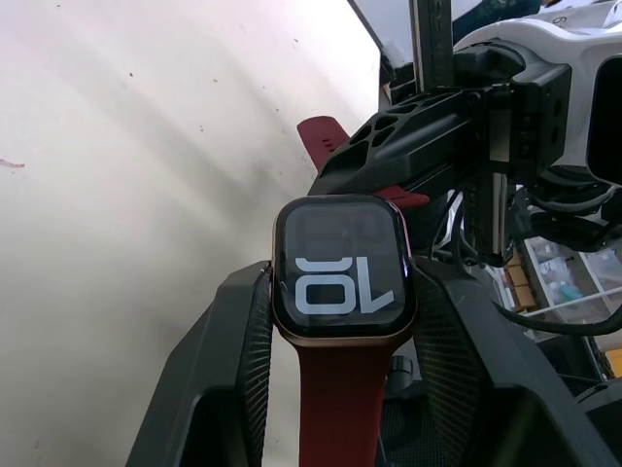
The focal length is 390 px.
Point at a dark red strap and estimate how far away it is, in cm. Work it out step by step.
Pixel: (342, 379)
Edges: (301, 407), (381, 407)
Size in the image = 381 - 301 = 80 px
True size ≈ 1.9 cm
Distance = focal length * true size / size in the image = 390 * 1.9 / 80 = 9.3 cm
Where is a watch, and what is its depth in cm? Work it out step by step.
Pixel: (344, 302)
Edges: (280, 331), (411, 331)
Size in the image = 411 - 280 = 131 px
True size ≈ 2.9 cm
Distance = focal length * true size / size in the image = 390 * 2.9 / 131 = 8.6 cm
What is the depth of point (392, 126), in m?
0.113
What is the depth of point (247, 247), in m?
0.173
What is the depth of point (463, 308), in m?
0.068
